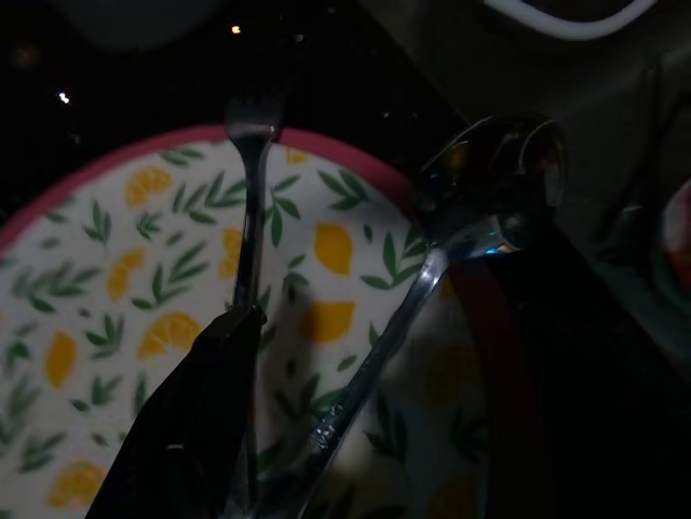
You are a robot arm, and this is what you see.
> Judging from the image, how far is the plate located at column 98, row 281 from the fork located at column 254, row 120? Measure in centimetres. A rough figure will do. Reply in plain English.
Roughly 9 cm in a straight line.
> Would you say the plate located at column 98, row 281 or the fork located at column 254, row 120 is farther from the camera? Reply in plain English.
That would be the fork.
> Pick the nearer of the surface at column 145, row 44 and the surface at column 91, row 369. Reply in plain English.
I'd say the surface at column 91, row 369.
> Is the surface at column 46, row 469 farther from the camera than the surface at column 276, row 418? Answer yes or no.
yes
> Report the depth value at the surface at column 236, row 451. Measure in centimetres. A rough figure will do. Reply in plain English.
Depth: 9 cm.
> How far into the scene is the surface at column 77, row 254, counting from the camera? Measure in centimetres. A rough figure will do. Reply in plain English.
The camera is 16 cm from the surface at column 77, row 254.
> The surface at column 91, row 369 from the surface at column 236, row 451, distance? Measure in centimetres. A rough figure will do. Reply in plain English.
Somewhere around 9 cm.
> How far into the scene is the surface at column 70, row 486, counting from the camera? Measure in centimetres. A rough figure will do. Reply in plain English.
Its depth is about 14 cm.
